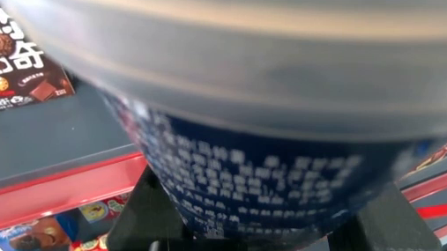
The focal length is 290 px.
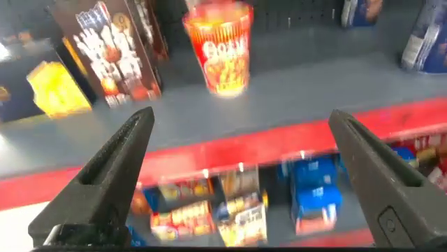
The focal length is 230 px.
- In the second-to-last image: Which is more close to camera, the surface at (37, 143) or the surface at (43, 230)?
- the surface at (37, 143)
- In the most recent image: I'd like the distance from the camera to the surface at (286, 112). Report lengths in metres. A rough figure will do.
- roughly 0.30 meters
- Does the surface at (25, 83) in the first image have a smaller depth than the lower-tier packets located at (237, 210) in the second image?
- yes
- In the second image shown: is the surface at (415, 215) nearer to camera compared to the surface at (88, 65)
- yes
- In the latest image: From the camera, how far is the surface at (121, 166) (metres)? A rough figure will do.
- roughly 0.08 meters
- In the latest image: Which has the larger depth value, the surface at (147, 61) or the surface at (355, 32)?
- the surface at (355, 32)
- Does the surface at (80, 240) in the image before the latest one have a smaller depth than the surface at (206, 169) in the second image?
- no
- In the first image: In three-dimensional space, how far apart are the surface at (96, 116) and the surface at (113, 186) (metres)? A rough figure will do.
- roughly 0.09 meters
